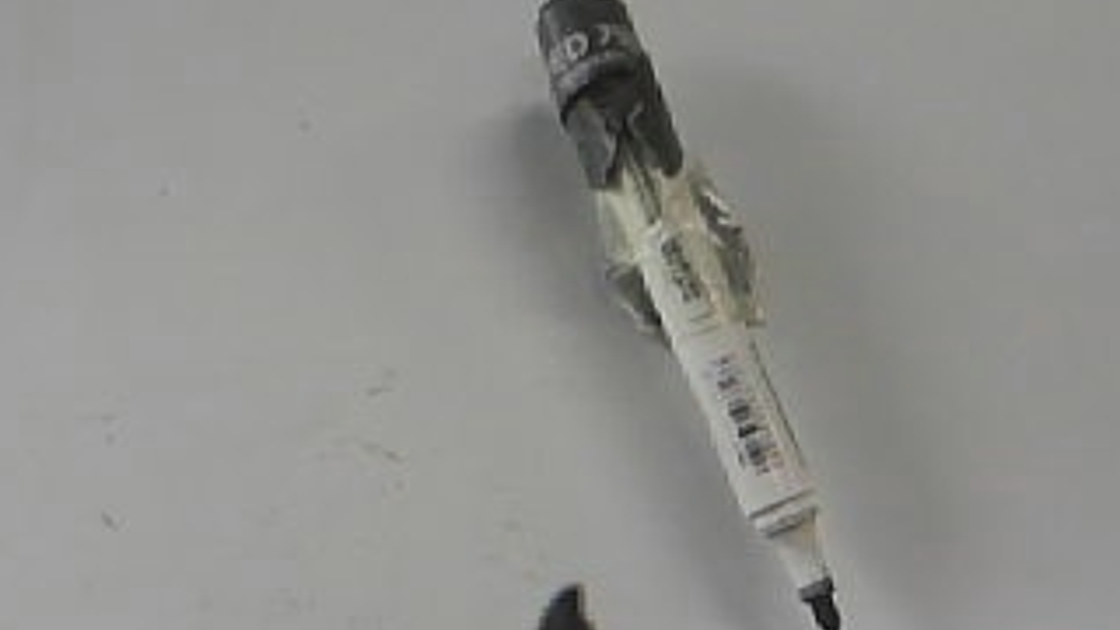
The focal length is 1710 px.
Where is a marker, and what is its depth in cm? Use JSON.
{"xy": [680, 267], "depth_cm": 33.4}
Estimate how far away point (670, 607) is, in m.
0.344
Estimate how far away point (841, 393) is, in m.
0.352
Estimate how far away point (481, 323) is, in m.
0.357
